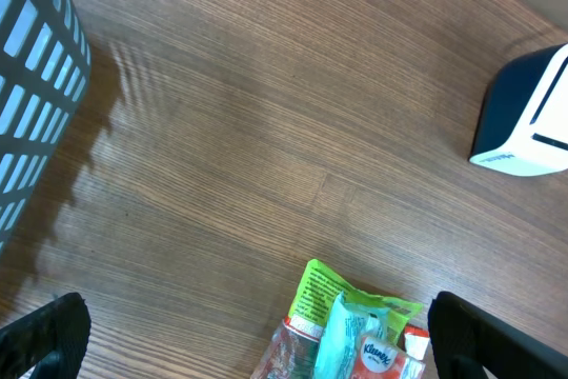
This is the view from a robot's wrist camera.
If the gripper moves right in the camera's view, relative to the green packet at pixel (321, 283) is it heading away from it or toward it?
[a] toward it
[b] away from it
a

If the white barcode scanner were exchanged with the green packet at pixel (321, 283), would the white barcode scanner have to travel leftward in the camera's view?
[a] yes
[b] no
a

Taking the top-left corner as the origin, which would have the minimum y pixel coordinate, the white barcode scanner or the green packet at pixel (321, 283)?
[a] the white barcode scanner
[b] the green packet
a

